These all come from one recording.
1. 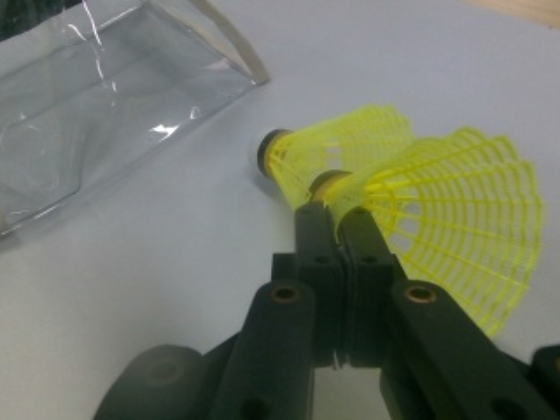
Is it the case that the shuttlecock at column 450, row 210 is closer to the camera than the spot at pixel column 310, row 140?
yes
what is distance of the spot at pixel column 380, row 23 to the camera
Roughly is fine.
273 millimetres
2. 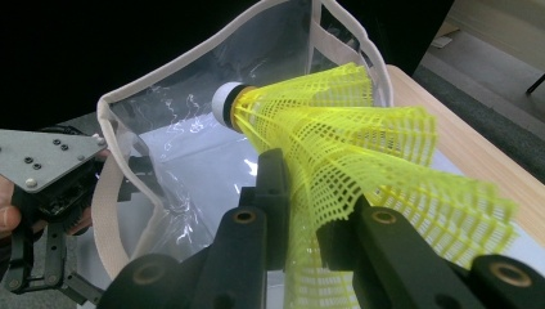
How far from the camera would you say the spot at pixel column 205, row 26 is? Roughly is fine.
1028 millimetres
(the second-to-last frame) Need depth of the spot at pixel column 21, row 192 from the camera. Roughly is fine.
235 millimetres
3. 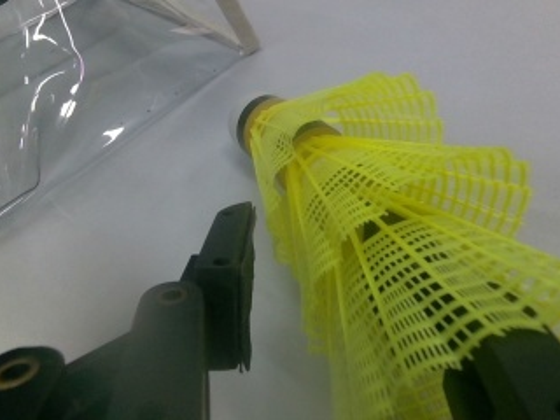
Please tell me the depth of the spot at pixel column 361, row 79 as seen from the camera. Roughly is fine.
181 millimetres
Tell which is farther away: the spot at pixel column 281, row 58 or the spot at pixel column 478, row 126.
the spot at pixel column 281, row 58
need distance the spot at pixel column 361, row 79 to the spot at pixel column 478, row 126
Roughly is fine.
57 millimetres
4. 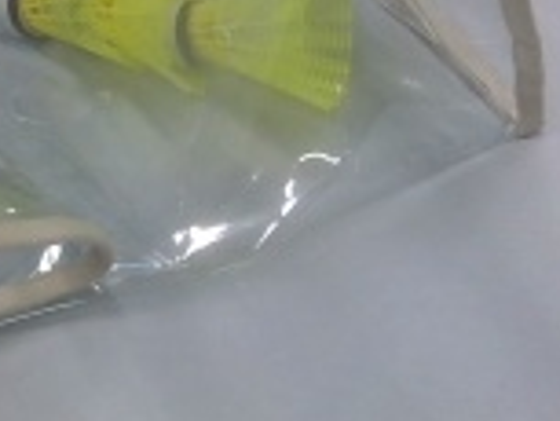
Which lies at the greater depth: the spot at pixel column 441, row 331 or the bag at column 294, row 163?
the bag at column 294, row 163
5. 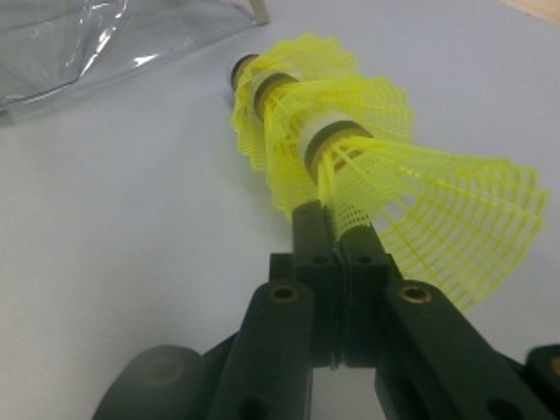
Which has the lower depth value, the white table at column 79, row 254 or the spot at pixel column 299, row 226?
the spot at pixel column 299, row 226
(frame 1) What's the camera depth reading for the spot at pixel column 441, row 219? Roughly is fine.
132 millimetres
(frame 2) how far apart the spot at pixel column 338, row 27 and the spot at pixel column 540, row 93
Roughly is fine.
1712 millimetres
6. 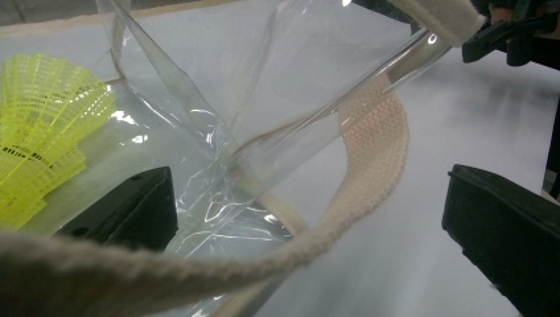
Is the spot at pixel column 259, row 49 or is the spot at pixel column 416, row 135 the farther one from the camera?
the spot at pixel column 259, row 49
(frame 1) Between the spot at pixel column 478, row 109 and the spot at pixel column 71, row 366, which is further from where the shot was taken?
the spot at pixel column 478, row 109
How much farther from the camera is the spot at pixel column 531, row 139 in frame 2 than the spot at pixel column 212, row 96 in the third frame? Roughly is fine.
1059 millimetres
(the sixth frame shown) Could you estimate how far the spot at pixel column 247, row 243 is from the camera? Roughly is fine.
162 millimetres
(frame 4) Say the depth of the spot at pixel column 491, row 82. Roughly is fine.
344 millimetres
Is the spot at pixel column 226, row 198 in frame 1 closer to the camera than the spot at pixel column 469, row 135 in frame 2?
yes
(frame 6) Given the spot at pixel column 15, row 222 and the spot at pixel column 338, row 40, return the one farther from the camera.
the spot at pixel column 338, row 40
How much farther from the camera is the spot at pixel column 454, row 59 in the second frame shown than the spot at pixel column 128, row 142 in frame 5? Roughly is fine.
1427 millimetres
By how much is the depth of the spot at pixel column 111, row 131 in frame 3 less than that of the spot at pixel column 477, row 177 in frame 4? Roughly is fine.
120 millimetres
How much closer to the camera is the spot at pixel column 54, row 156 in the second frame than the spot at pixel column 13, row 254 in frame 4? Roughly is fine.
76 millimetres
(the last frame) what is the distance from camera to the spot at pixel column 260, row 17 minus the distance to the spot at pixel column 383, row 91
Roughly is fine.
361 millimetres
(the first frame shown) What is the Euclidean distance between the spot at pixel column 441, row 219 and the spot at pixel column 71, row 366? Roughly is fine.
163 millimetres
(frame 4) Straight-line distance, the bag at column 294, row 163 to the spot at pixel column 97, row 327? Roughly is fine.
103 millimetres
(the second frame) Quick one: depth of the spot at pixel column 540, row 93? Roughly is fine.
1427 millimetres
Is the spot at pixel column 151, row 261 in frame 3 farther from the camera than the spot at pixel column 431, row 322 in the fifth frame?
yes
